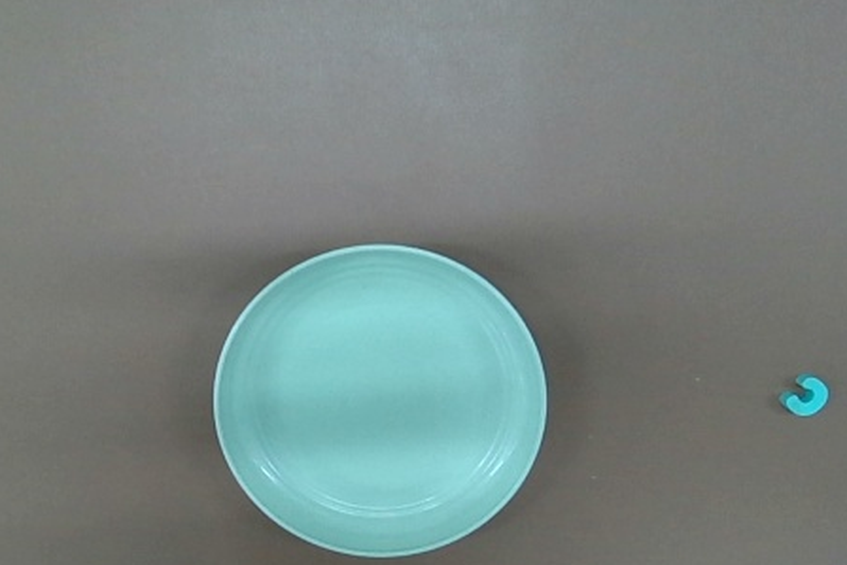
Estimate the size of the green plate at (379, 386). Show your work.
Real span: about 19.5 cm
Edges: (216, 400), (545, 400)
Span in the image = 545 - 216 = 329 px
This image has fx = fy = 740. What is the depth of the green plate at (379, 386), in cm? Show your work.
Depth = focal length * real span / span in the image = 740 * 19.5 / 329 = 43.9 cm
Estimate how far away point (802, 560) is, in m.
0.481
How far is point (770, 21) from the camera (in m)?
0.392
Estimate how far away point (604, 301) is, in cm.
43.8
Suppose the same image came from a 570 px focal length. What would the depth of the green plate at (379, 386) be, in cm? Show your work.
Depth = focal length * real span / span in the image = 570 * 19.5 / 329 = 33.8 cm
